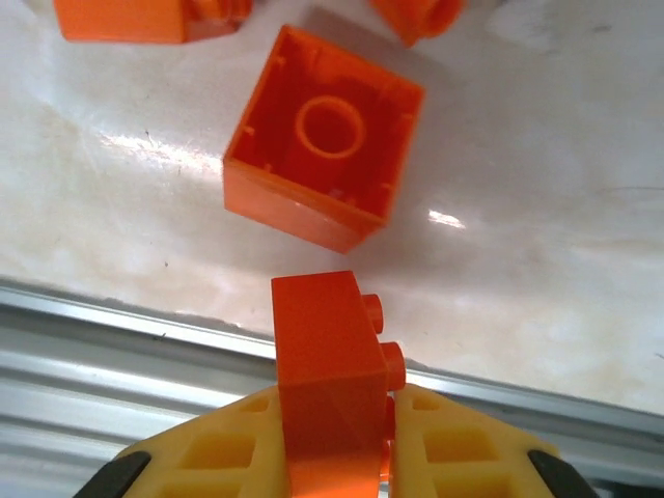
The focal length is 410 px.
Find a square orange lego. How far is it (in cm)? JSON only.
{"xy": [314, 160], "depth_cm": 7.9}
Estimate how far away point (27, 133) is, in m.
0.102
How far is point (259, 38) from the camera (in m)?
0.089
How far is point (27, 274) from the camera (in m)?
0.126
